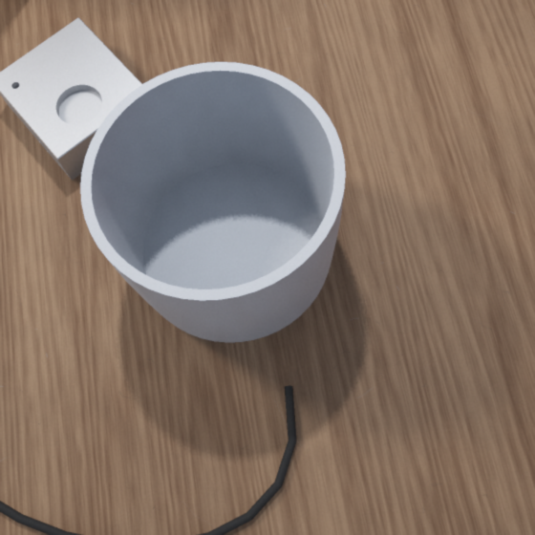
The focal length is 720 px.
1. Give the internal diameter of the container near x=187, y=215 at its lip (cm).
9.8
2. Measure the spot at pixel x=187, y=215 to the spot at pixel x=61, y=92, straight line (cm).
9.3
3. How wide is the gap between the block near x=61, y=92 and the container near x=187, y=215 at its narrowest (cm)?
3.6
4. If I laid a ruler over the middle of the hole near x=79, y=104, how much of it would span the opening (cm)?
2.4
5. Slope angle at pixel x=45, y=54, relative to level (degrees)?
0
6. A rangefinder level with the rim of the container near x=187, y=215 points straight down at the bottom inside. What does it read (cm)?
7.4
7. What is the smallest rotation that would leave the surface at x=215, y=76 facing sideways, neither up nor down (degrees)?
1
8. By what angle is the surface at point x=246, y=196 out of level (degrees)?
0
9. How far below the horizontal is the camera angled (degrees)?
69
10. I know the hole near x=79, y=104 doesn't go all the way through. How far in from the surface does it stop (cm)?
0.5
